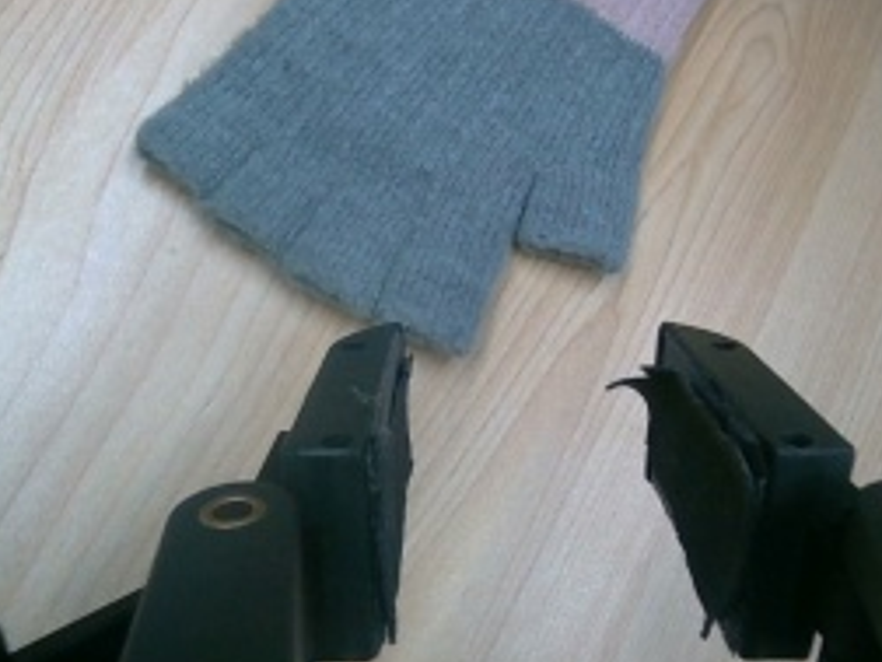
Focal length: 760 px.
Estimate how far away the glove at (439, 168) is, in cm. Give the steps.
True size ≈ 12.1 cm
Edges: (159, 168), (638, 168)
Size in pixels = 638 - 159 = 479 px
Distance = focal length · true size / size in pixels = 760 · 12.1 / 479 = 19.2 cm
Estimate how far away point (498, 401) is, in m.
0.187
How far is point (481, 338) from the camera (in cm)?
18.9
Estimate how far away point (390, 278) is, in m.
0.181
